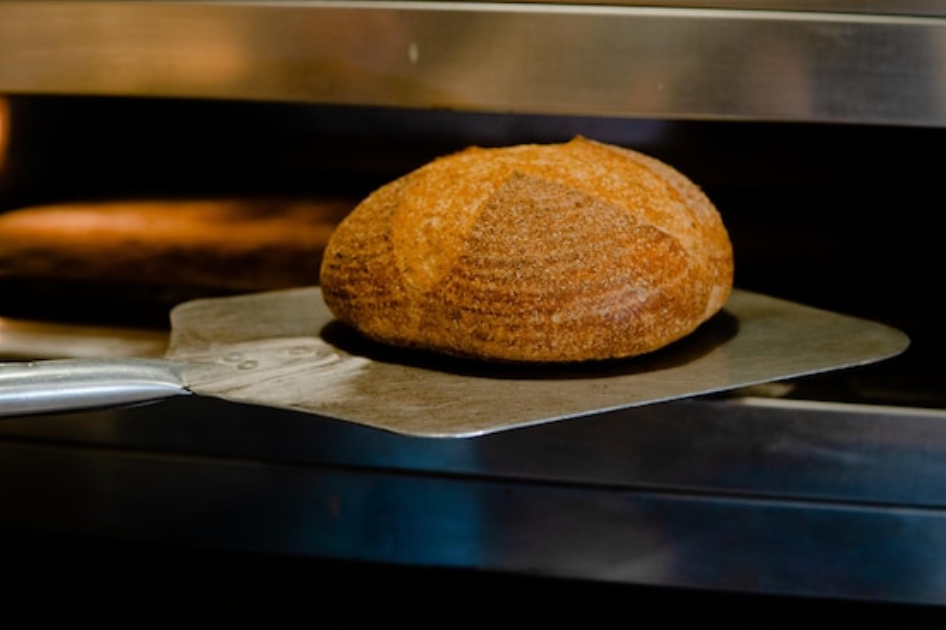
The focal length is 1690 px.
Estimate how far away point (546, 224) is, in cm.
90.1
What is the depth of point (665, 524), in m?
0.95
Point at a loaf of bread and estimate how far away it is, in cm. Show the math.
Position in the image: (533, 254)
Opposite edges: (323, 265), (732, 251)
Size in pixels = sqrt((732 - 323)^2 + (265 - 251)^2) = 409 px
Real size: about 22.0 cm
Depth = focal length * real size / size in pixels = 1690 * 22.0 / 409 = 90.9 cm
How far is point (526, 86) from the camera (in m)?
1.05
